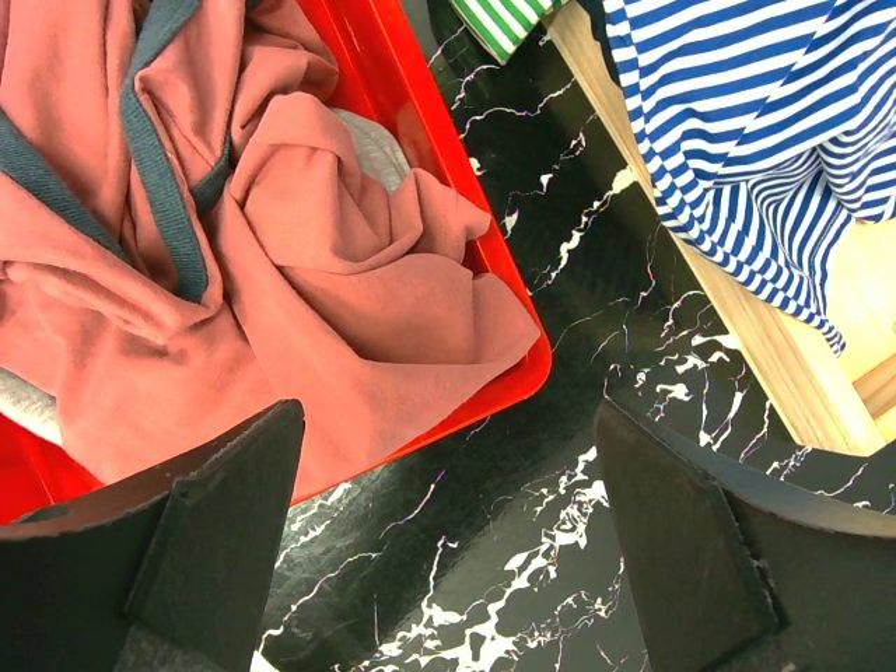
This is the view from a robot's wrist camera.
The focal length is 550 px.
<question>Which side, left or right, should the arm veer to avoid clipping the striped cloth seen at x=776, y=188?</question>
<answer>left</answer>
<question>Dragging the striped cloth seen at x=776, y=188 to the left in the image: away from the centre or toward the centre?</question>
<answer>toward the centre</answer>
